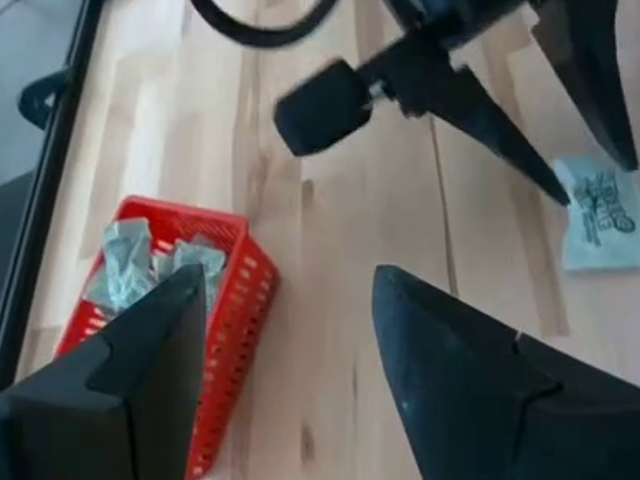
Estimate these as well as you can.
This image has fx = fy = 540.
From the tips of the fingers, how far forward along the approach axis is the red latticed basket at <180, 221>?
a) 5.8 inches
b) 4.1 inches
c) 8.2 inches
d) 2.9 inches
c
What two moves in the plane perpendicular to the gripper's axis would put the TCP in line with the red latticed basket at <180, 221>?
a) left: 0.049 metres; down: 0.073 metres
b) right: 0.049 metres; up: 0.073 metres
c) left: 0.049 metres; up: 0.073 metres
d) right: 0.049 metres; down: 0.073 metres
a
